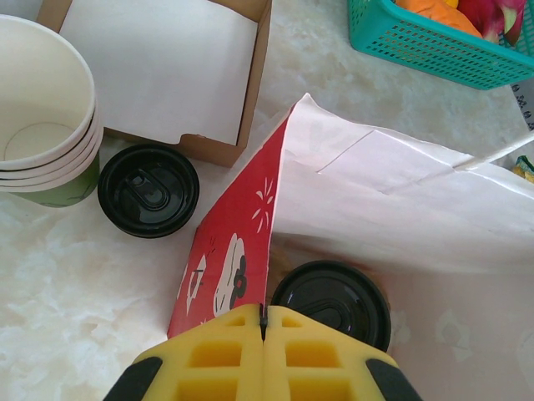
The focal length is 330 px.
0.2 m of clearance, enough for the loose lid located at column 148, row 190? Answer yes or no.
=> Yes.
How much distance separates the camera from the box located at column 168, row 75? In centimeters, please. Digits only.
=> 36.1
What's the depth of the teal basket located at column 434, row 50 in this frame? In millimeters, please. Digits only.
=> 454
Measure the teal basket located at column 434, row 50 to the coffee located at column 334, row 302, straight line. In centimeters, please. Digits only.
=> 40.3
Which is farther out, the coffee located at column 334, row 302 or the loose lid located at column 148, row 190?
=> loose lid
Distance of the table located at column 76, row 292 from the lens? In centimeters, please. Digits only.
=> 29.3
